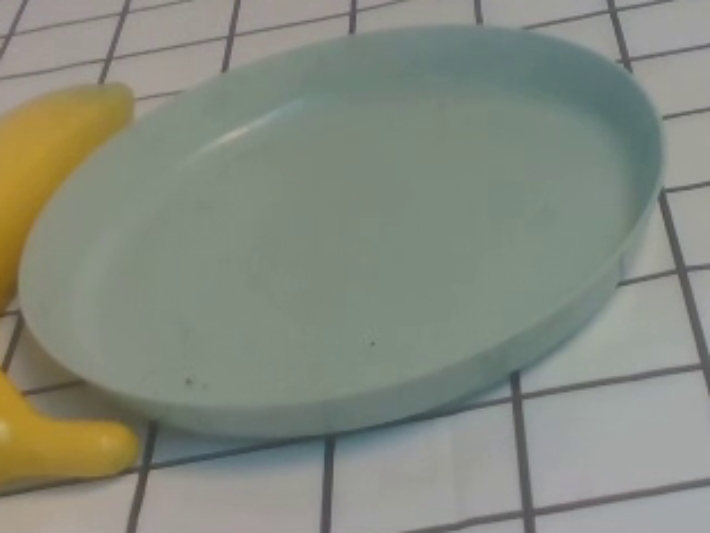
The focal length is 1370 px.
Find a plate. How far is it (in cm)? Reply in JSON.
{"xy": [357, 227], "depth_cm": 42.0}
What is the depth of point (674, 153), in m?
0.43
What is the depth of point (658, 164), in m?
0.39
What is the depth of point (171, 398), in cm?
34.8
